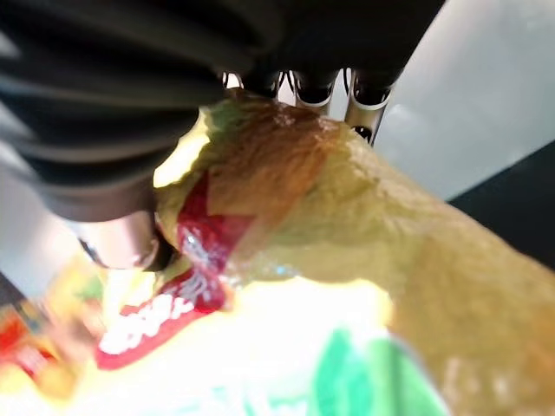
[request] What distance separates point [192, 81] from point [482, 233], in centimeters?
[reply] 7.6 cm
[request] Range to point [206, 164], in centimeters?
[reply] 9.5 cm
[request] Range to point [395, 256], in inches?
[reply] 2.5 in
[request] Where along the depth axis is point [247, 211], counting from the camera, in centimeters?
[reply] 8.1 cm
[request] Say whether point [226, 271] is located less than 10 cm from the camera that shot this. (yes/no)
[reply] Yes
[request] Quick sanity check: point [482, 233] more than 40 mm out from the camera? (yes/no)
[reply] Yes
